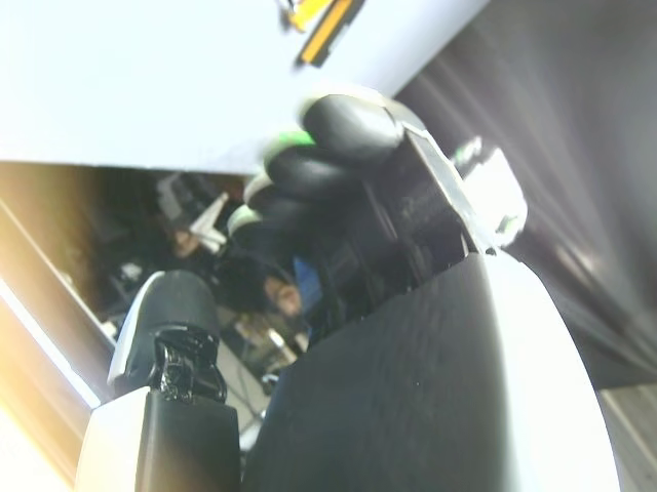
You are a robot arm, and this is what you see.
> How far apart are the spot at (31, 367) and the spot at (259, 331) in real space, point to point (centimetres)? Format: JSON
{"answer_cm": 155.9}
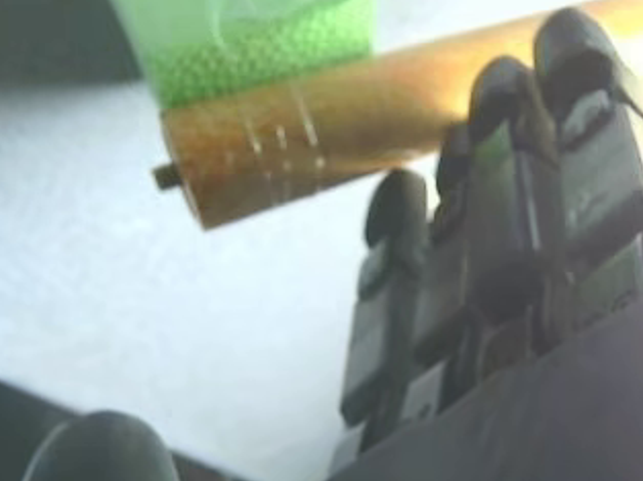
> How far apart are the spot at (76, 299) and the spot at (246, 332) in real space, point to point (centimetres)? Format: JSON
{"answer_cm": 10.2}
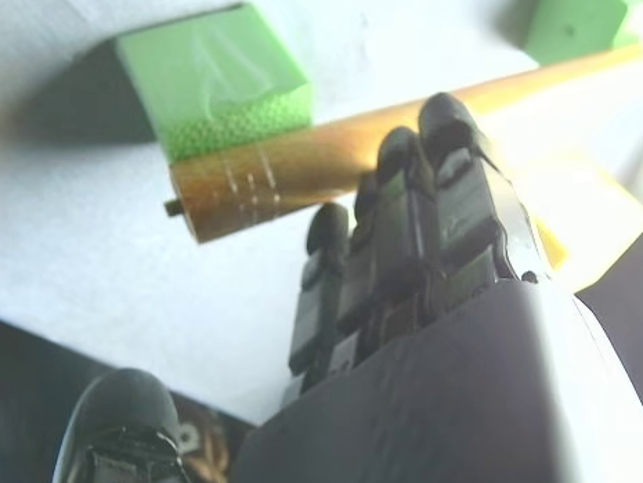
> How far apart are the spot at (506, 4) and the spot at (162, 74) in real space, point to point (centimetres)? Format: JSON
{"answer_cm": 23.8}
